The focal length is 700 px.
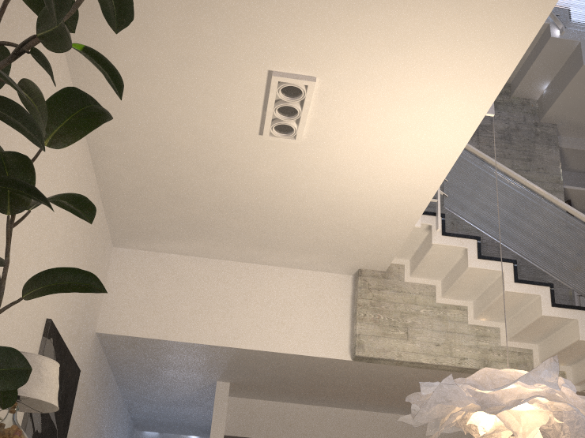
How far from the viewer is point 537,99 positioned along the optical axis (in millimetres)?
7545

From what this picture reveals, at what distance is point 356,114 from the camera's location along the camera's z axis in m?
4.34

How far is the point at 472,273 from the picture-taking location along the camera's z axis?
5.80 m

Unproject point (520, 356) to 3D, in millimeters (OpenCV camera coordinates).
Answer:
(2027, 1223, 6183)

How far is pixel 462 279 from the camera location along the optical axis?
19.5 ft

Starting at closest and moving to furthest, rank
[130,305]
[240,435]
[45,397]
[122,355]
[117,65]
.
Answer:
[45,397] < [117,65] < [130,305] < [122,355] < [240,435]

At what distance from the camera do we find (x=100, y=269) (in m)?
5.85

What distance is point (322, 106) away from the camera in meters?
4.30

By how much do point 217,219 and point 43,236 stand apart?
1890 mm

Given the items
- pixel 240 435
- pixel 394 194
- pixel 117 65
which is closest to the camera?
pixel 117 65

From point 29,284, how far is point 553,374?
96.5 inches

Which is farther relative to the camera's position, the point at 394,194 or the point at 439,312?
the point at 439,312

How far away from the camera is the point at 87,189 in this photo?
198 inches

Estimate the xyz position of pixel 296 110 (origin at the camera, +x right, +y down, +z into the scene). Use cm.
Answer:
(2, -66, 432)

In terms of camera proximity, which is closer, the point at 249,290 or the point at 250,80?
the point at 250,80

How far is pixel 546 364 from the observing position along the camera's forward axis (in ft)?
10.3

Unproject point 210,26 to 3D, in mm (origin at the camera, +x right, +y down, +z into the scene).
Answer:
(-434, -1020, 3760)

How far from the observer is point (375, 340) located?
19.9 ft

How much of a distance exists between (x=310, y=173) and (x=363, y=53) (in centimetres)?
130

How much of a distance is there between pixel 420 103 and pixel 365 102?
1.07 ft

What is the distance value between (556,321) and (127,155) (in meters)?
3.63

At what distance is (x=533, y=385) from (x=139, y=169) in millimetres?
3113

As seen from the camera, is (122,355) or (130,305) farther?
(122,355)
